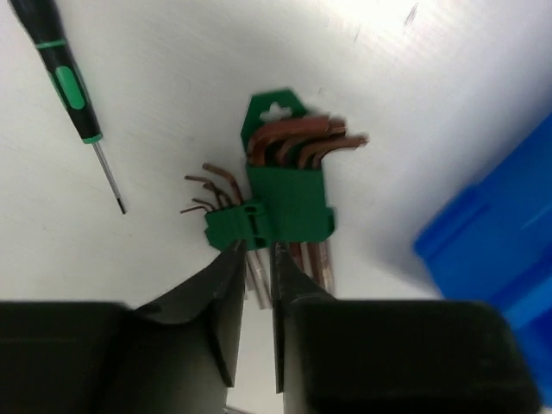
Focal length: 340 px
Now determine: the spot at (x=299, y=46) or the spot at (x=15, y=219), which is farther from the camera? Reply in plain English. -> Of the spot at (x=299, y=46) and the spot at (x=15, y=219), the one with the larger depth is the spot at (x=15, y=219).
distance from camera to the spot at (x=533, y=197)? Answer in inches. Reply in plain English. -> The spot at (x=533, y=197) lies at roughly 6.2 inches from the camera.
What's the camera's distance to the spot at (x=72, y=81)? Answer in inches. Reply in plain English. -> The image puts the spot at (x=72, y=81) at a depth of 6.6 inches.
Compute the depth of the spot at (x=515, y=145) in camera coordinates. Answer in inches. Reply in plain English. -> From the lens, the spot at (x=515, y=145) is about 7.2 inches away.
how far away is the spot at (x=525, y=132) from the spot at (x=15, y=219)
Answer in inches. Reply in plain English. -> Taking depth into account, the spot at (x=15, y=219) and the spot at (x=525, y=132) are 12.4 inches apart.
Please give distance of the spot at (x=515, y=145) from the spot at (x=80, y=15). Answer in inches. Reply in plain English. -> The estimated distance from the spot at (x=80, y=15) to the spot at (x=515, y=145) is 9.2 inches.
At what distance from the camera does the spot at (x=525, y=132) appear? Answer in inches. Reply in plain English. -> The z-distance from the camera to the spot at (x=525, y=132) is 7.0 inches.
